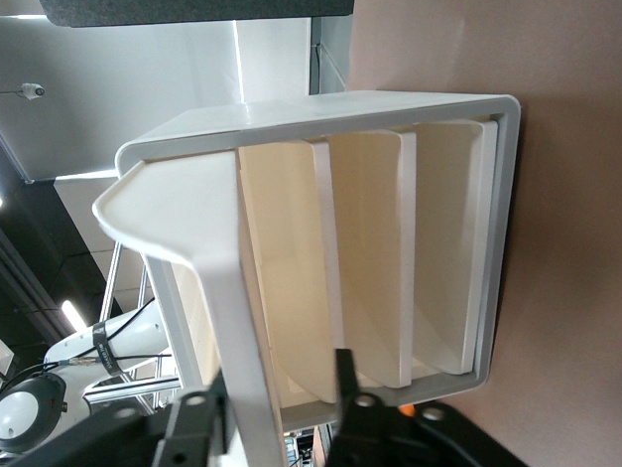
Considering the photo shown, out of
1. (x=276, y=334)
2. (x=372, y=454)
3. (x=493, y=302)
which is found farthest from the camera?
(x=276, y=334)

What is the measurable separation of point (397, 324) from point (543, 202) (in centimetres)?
16.1

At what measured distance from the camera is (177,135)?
252 mm

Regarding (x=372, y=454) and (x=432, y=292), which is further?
(x=432, y=292)

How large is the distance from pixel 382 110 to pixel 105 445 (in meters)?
0.25

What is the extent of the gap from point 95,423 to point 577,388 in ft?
1.02

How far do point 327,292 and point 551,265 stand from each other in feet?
0.57

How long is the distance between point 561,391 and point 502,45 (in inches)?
10.88

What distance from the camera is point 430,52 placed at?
422mm

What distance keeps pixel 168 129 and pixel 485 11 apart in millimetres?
281

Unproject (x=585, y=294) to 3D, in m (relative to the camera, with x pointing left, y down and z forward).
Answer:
(-0.187, 0.042, 0.258)

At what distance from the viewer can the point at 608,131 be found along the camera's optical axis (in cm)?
23.0

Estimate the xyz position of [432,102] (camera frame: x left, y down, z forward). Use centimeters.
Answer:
(-9.0, -9.7, 28.7)

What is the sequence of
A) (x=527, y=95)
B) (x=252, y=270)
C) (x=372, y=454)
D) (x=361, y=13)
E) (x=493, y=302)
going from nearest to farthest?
1. (x=372, y=454)
2. (x=252, y=270)
3. (x=527, y=95)
4. (x=493, y=302)
5. (x=361, y=13)

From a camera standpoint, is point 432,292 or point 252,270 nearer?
point 252,270

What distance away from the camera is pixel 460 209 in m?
0.35

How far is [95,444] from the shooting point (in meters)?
0.10

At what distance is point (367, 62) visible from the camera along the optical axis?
0.62m

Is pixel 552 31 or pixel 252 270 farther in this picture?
pixel 552 31

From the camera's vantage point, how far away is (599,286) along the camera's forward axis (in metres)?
0.25

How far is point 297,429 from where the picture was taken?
367 millimetres

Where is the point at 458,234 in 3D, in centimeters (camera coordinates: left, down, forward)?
(-14.0, 0.2, 36.4)

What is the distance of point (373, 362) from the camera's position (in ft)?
1.35
